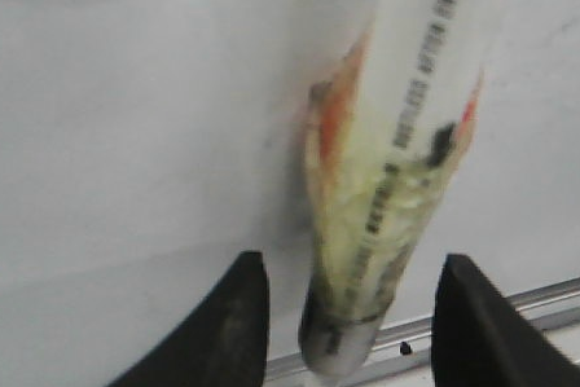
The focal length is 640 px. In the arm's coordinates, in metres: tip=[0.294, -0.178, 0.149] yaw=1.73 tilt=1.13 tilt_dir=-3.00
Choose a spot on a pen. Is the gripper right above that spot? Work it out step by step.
Pen: pixel (426, 91)
Spot straight below the gripper: (353, 298)
Error right in the picture ≈ 0.006 m
Error up in the picture ≈ -0.002 m
Picture right, in the arm's axes = (cos(yaw), sin(yaw)) = (cos(1.73), sin(1.73)) = (-0.159, 0.987)
Picture up, in the arm's axes = (-sin(yaw), cos(yaw)) = (-0.987, -0.159)
Move = error right × picture right + error up × picture up = 0.006 × (-0.159, 0.987) + (-0.002) × (-0.987, -0.159) = (0.001, 0.006) m
Goal = tip + move = (0.294, -0.178) + (0.001, 0.006) = (0.295, -0.172) m
Length of the move = √(0.001² + 0.006²) = 0.006 m
Lined up (within 0.02 m)? 0.006 < 0.02, so yes
